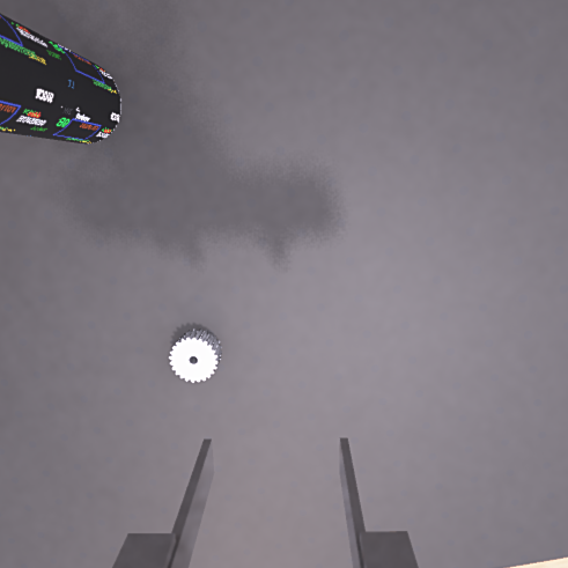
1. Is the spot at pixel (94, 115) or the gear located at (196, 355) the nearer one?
spot at pixel (94, 115)
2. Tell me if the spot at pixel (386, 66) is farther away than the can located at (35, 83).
yes
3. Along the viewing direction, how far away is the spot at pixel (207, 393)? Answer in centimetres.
34
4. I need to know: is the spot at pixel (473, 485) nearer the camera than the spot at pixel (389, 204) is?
no
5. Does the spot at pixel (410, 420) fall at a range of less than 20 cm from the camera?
no
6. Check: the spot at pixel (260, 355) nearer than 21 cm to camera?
no
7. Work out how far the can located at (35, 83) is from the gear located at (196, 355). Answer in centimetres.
19
